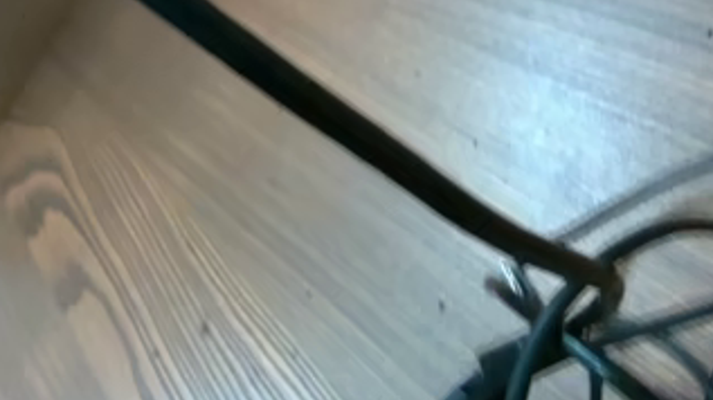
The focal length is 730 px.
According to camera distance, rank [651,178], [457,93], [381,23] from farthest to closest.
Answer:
[381,23], [457,93], [651,178]

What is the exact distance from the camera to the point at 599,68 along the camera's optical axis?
399 millimetres

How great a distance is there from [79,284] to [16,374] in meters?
0.106

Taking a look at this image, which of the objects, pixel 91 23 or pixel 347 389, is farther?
pixel 91 23

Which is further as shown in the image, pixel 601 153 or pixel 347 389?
pixel 347 389

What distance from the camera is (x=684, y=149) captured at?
355 millimetres

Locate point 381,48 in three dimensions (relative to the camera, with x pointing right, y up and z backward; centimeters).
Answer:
(1.8, 10.6, -51.1)

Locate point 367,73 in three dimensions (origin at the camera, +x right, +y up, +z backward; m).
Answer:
(0.008, 0.089, -0.510)

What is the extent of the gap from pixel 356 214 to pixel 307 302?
0.215ft

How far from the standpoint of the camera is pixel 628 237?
356 millimetres

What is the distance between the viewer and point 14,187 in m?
0.788

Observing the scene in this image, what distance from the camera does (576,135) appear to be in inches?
15.53

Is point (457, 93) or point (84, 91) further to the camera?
point (84, 91)

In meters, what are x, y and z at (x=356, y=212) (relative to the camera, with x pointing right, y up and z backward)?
(0.001, -0.008, -0.475)

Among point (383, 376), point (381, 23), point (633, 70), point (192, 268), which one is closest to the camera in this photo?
point (633, 70)

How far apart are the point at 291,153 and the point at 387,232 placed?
0.116 m

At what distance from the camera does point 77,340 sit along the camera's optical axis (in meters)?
0.625

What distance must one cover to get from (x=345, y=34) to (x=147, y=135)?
0.739 ft

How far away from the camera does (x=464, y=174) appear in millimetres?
432

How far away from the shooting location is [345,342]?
447mm

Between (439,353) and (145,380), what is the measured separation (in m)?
0.259

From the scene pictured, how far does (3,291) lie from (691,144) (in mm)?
648

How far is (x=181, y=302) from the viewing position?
0.556 metres
